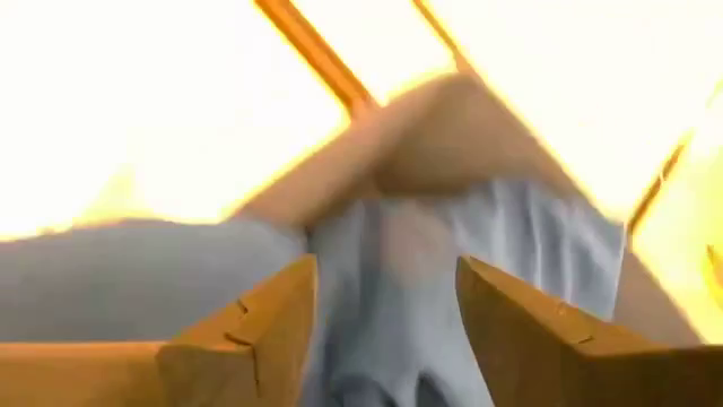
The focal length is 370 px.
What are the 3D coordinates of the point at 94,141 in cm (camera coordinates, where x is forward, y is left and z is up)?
(23.3, 16.9, 4.1)

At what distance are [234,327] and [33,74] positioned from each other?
266 millimetres

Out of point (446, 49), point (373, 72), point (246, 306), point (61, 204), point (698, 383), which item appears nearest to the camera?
point (698, 383)

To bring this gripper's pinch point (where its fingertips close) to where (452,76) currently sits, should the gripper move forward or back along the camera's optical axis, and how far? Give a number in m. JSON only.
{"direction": "forward", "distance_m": 0.075}

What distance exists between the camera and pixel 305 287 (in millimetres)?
87

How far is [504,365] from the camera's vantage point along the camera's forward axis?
8.1 centimetres

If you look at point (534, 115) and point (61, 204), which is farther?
point (534, 115)

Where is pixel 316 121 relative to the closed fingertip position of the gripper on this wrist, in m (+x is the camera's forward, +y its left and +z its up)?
(0.182, 0.044, 0.085)

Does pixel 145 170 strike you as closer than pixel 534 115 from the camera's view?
Yes

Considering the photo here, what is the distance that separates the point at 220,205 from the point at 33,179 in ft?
0.35

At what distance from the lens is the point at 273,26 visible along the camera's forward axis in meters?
0.29

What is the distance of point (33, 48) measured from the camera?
228mm

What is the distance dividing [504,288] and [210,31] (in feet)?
0.93

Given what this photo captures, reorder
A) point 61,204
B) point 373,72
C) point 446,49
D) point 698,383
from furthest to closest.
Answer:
point 446,49
point 373,72
point 61,204
point 698,383

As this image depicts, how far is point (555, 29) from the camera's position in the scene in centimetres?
41.7

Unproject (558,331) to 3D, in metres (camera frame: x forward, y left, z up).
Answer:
(0.064, -0.035, -0.022)

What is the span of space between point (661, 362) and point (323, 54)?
30.3 cm

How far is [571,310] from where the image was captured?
0.236 feet

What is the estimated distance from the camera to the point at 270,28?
291 millimetres

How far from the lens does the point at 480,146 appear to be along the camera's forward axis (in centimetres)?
21.3

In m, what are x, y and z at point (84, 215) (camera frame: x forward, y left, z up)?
(0.225, 0.170, -0.006)

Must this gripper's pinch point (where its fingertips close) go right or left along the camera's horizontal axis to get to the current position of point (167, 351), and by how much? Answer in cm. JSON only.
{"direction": "left", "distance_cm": 2.9}

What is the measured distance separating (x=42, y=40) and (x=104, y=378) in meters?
0.29

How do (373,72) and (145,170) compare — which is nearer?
(145,170)

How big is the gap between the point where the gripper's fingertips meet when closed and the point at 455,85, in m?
0.12

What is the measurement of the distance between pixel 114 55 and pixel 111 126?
0.05 m

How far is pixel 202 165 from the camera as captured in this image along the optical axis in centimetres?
25.6
